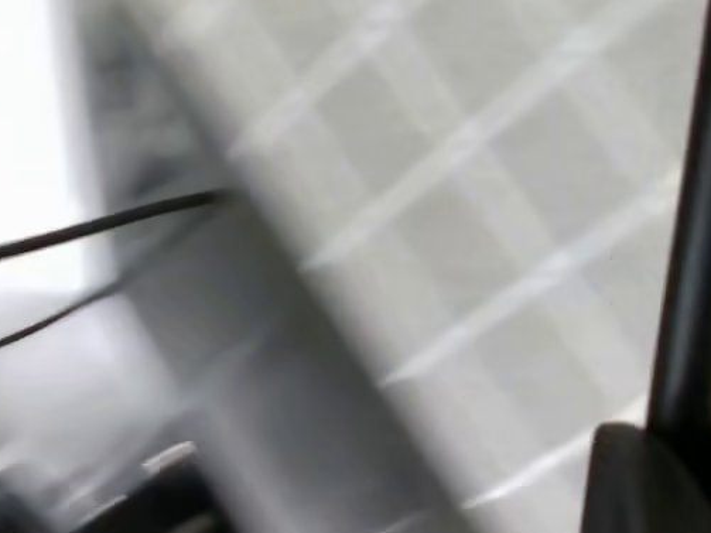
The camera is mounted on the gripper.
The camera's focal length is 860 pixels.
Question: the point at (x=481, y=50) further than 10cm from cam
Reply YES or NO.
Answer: YES

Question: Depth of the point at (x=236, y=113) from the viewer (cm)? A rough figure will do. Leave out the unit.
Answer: 31

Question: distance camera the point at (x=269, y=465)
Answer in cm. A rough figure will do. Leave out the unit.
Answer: 40

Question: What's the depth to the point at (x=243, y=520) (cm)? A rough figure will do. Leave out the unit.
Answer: 37

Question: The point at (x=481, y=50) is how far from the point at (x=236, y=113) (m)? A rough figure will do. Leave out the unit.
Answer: 0.09

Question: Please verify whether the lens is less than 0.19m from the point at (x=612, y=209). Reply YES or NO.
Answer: NO

